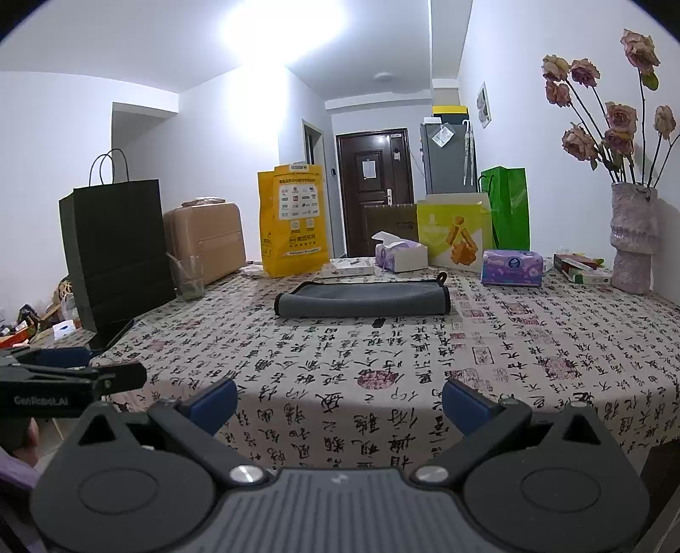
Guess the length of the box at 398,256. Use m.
Estimated 0.153 meters.
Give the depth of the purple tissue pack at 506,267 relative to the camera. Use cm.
The purple tissue pack at 506,267 sits about 59.2 centimeters away.
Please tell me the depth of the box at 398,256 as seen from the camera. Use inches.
The camera is 30.8 inches from the box at 398,256.
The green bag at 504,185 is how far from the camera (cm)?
69.4 centimeters from the camera.
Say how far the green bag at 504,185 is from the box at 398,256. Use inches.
It comes to 13.5 inches.
